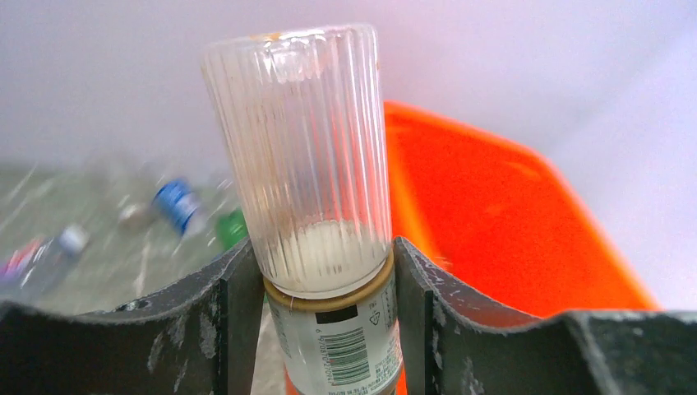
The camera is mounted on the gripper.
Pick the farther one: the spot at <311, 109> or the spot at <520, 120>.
The spot at <520, 120>
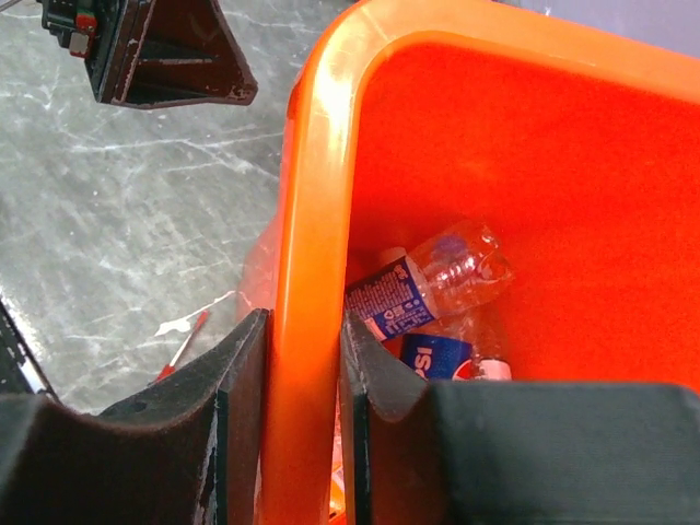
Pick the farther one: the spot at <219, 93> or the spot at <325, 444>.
The spot at <219, 93>
